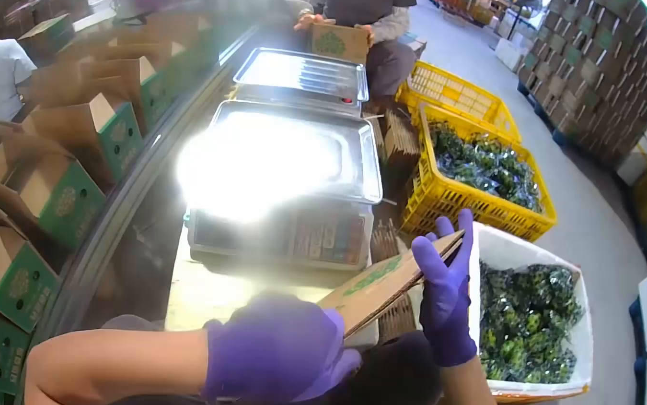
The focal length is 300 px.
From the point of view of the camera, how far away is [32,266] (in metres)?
0.280

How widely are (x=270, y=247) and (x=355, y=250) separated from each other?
147mm

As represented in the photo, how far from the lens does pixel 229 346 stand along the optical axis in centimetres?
16.0

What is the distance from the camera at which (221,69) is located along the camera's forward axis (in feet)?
2.676

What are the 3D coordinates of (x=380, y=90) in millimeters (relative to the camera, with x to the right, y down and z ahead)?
(237, -458, 1134)

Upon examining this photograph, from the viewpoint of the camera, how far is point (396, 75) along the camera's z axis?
1.078 m

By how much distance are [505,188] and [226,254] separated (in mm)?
1018

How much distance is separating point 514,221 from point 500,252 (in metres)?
0.189

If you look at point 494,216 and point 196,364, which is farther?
point 494,216

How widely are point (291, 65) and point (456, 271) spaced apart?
69.0 centimetres

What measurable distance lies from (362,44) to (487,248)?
787mm

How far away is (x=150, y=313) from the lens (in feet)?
2.295

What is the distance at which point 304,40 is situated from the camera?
0.927m

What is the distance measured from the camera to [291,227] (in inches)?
19.57

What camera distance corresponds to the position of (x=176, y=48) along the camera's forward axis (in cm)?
62.4

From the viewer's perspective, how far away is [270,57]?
76.4 cm

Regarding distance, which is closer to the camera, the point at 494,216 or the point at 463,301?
the point at 463,301

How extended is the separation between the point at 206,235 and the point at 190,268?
0.218 ft

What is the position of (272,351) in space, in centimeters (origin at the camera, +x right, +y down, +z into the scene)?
(-3.0, 9.3, 16.6)

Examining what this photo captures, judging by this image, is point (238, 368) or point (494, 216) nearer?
point (238, 368)

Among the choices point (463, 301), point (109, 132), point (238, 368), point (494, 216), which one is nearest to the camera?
point (238, 368)

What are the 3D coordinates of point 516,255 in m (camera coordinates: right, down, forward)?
(0.614, 0.150, 0.771)

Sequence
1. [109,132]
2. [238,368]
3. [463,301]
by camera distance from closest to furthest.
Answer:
[238,368], [463,301], [109,132]
